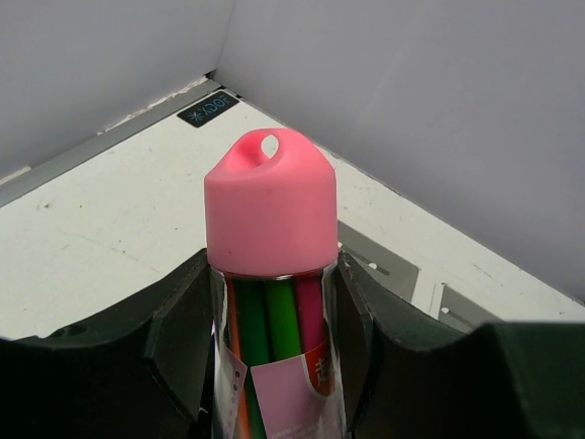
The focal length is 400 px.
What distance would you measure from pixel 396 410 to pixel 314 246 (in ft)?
0.202

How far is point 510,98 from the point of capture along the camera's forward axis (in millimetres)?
500

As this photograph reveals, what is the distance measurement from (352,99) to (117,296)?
42.4 centimetres

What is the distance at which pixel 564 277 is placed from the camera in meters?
0.597

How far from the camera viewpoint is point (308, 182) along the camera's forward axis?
118mm

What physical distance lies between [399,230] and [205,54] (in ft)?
1.245

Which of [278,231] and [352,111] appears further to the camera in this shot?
[352,111]

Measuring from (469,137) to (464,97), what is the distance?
56 mm

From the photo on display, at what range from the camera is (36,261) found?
1.016 ft

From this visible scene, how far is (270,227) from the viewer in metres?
0.114

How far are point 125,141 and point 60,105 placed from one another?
0.076 m

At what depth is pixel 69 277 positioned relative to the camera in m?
0.311

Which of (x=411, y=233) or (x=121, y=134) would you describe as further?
(x=411, y=233)

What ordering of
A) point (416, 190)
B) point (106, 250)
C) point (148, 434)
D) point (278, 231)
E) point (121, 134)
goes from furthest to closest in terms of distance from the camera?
point (416, 190) → point (121, 134) → point (106, 250) → point (278, 231) → point (148, 434)

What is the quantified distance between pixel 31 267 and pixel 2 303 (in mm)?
35

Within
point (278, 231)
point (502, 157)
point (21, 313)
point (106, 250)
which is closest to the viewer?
point (278, 231)

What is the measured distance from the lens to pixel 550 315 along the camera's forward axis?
0.498 meters

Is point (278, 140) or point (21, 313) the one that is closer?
point (278, 140)

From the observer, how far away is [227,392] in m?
0.121

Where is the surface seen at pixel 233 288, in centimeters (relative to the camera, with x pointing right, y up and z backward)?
(-1.7, -2.1, -11.8)

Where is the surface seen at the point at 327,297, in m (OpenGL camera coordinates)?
(0.011, -0.024, -0.124)

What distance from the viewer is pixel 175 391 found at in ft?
0.311

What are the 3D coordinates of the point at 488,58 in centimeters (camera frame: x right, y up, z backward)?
(24.3, 20.0, -48.7)
